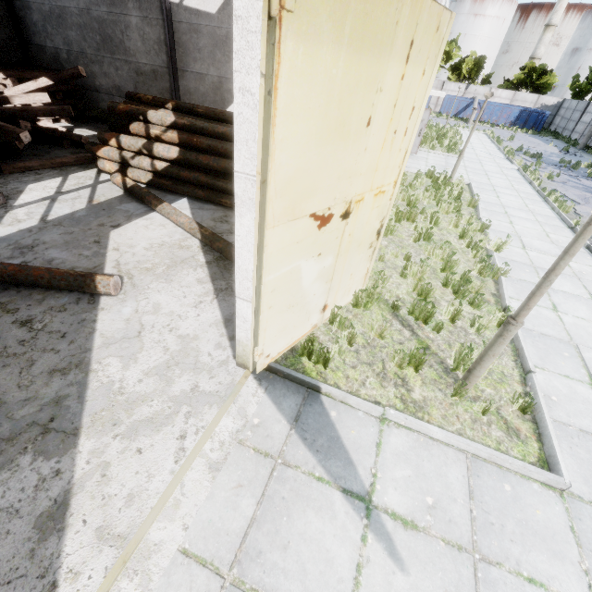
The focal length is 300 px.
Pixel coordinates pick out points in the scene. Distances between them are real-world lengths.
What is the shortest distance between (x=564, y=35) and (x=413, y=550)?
124159 millimetres

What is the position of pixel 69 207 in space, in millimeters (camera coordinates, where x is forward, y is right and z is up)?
(6859, -5241, 2047)

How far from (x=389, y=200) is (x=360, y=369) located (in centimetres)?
252

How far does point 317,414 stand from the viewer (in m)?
3.65

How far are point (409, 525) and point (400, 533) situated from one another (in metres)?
0.12

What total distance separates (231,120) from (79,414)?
7.41 metres

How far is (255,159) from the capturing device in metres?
2.29

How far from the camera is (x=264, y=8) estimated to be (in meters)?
1.76

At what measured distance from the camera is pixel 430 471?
328 cm

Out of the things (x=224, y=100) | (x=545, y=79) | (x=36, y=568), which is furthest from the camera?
(x=545, y=79)

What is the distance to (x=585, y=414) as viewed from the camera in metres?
4.13

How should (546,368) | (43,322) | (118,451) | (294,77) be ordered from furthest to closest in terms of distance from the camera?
(546,368) > (43,322) > (118,451) > (294,77)

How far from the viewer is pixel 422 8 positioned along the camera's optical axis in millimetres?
2742

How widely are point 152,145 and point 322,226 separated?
6.82 meters

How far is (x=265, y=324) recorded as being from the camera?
11.2 ft

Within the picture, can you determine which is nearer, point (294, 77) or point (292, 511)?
point (294, 77)

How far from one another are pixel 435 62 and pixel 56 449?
5.79 meters

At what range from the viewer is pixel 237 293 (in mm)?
3182

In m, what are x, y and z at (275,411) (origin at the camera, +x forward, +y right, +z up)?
(3.62, -0.25, -1.41)

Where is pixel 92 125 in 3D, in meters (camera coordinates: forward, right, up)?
(13.06, -8.96, 7.53)

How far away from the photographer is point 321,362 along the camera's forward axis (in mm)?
4242

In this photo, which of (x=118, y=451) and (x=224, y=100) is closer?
(x=118, y=451)
